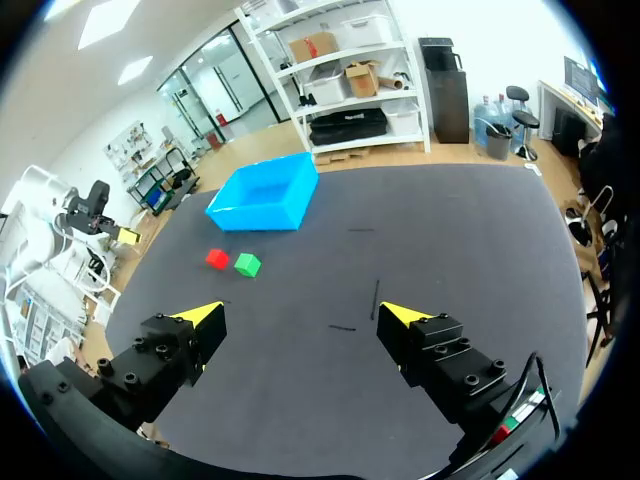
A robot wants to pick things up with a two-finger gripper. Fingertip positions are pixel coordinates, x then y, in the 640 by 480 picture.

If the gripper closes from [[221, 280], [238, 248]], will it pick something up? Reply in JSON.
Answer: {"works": false, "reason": "misses"}

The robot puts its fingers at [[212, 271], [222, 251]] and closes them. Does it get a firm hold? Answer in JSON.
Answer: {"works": true}

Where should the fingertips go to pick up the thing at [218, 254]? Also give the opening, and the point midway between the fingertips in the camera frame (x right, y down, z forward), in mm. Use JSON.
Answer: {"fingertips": [[211, 276], [228, 247]], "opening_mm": 76, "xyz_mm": [-186, 60, 417]}

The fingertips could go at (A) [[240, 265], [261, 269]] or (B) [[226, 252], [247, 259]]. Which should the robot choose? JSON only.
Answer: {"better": "A", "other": "finger_hits_object"}

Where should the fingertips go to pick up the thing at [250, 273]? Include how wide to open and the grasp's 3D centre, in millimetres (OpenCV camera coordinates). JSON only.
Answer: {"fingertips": [[243, 281], [258, 254]], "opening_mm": 60, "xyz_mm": [-105, 63, 372]}

